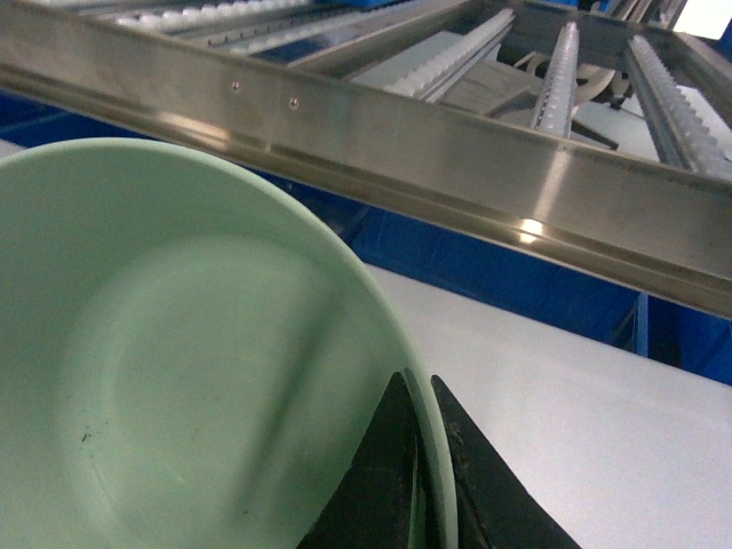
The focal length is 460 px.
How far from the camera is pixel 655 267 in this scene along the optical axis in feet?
1.207

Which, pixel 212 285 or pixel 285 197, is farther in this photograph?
pixel 212 285

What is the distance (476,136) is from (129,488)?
31.2cm

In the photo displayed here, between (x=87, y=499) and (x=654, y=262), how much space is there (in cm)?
39.3

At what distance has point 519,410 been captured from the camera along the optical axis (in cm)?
38.2

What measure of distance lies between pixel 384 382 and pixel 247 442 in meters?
0.046

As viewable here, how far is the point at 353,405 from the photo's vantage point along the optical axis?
0.341 ft

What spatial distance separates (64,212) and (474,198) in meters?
0.326

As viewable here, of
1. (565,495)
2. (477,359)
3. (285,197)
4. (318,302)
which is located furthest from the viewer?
(477,359)

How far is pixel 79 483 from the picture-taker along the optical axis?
122 millimetres

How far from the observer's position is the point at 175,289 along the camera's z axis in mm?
118

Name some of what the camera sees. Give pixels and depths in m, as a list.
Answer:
- green bowl (173, 379): 0.123 m
- roller shelf (561, 69): 0.657 m

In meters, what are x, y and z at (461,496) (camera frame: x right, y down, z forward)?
(0.013, 0.032, 0.068)

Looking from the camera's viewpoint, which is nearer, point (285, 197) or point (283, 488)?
point (285, 197)

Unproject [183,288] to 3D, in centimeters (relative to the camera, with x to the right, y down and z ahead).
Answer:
(-4.9, 0.1, 11.7)

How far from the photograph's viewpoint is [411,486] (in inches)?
2.84

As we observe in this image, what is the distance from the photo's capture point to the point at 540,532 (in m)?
0.061

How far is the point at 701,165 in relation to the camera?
42.5 cm
